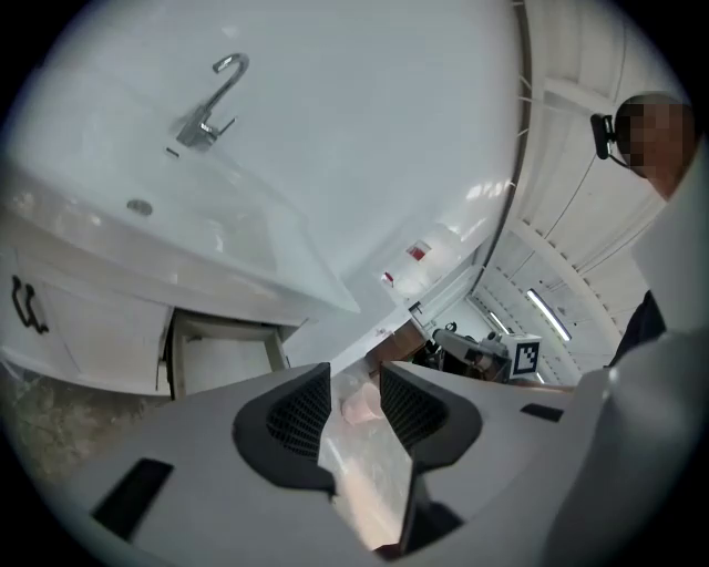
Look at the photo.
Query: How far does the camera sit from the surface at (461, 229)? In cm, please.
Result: Estimated at 158.8 cm.
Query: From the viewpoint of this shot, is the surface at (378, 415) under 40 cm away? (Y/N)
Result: N.
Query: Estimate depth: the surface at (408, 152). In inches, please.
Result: 27.0 in, roughly.
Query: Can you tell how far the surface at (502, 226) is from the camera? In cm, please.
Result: Close to 209.2 cm.
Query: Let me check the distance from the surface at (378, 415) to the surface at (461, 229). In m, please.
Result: ~1.888 m
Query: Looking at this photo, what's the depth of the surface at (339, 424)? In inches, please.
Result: I'd estimate 36.9 in.
